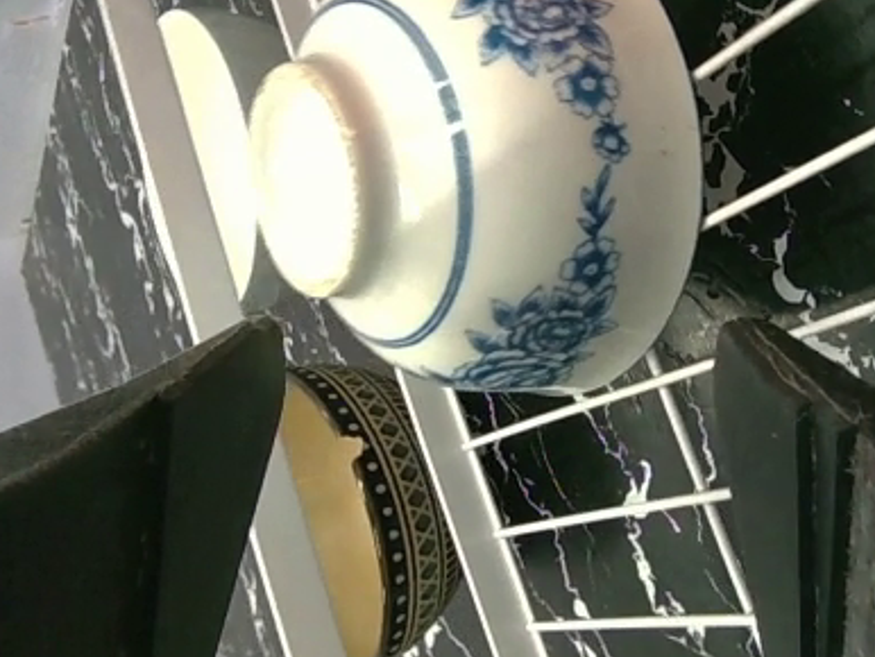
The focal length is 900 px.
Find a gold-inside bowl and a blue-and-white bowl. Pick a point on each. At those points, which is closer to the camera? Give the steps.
Gold-inside bowl: pixel (357, 463), depth ≈ 28.3 cm
Blue-and-white bowl: pixel (479, 155), depth ≈ 16.2 cm
Depths: 16.2 < 28.3
Closer: blue-and-white bowl
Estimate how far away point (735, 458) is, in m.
0.137
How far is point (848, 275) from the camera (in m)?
0.206
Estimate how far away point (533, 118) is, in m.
0.161
